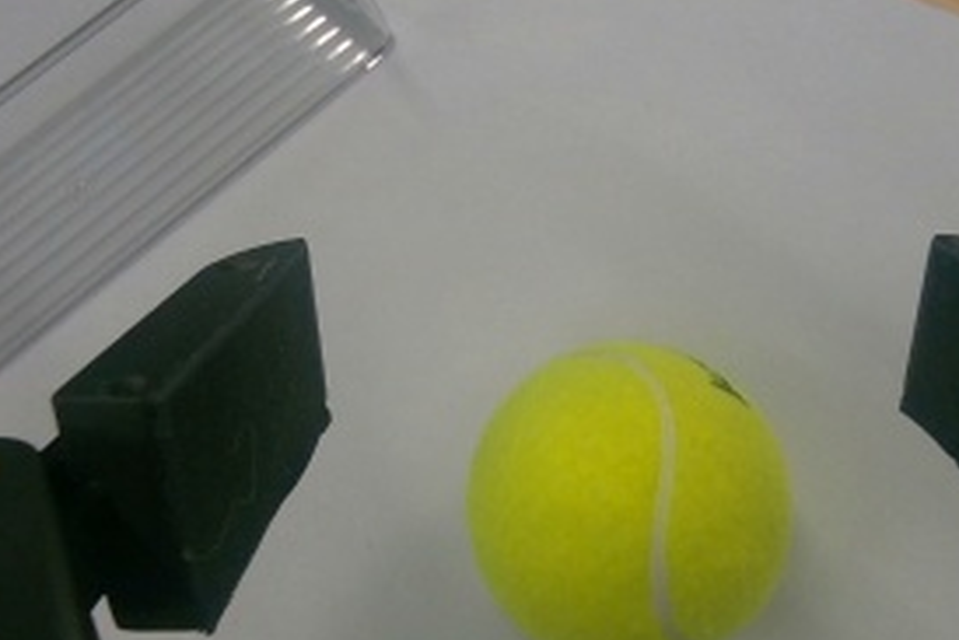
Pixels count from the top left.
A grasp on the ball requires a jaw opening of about 62 mm.
